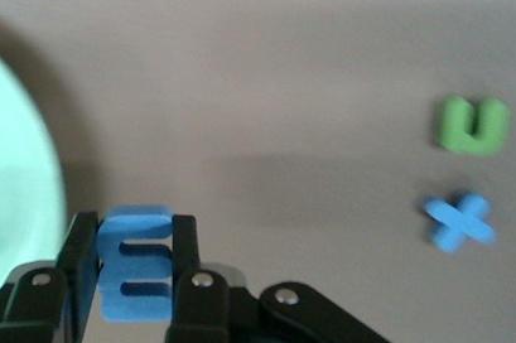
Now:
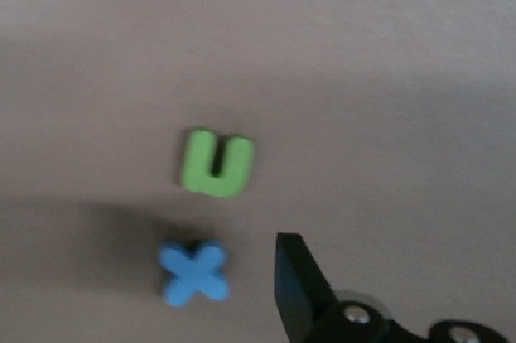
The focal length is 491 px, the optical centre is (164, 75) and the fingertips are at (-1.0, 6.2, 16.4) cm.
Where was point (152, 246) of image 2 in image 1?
[418, 201]
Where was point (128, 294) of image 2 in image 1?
[401, 245]
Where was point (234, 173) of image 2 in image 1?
[492, 132]
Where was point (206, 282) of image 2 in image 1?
[475, 229]
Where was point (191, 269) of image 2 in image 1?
[461, 220]
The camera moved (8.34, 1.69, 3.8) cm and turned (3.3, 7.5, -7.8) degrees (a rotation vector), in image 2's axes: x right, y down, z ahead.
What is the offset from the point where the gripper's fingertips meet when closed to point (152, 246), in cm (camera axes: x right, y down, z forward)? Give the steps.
Match in image 1: (418, 201)
Lens distortion: small
With the camera's turn undone = (418, 201) rotated by (-3.3, -7.5, 7.8) degrees = (325, 252)
Disparity in x = 325 - 152 = 173 px
Pixels from centre = 325 - 164 = 161 px
Depth = (focal length × move right - pixels from centre × move ahead) / disparity = (491 × 8.34 - 161 × 3.8) / 173 = (4094.94 - 611.8) / 173 = 3483.14 / 173 = 20.1 cm
Right of the camera = (x - centre x) × depth / focal length = (152 - 164) × 20.1 / 491 = -0.5 cm
Down from the camera = (y - centre y) × depth / focal length = (246 - 75) × 20.1 / 491 = 7.0 cm
From the fingertips = (right, down, depth) - fingertips = (-0.5, 7.0, 20.1) - (-1.0, 6.2, 16.4) = (0.5, 0.8, 3.7) cm
Between the fingers? no
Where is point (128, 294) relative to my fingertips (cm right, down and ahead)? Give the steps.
Match in image 1: (401, 245)
Lens distortion: small
With the camera's turn undone = (401, 245) rotated by (-3.3, -7.5, 7.8) degrees = (305, 294)
Disparity in x = 305 - 128 = 177 px
Pixels from centre = 305 - 164 = 141 px
Depth = (focal length × move right - pixels from centre × move ahead) / disparity = (491 × 8.34 - 141 × 3.8) / 177 = (4094.94 - 535.8) / 177 = 3559.14 / 177 = 20.1 cm
Right of the camera = (x - centre x) × depth / focal length = (128 - 164) × 20.1 / 491 = -1.5 cm
Down from the camera = (y - centre y) × depth / focal length = (294 - 75) × 20.1 / 491 = 9.0 cm
From the fingertips = (right, down, depth) - fingertips = (-1.5, 9.0, 20.1) - (-1.0, 6.2, 16.4) = (-0.5, 2.8, 3.7) cm
Between the fingers? no
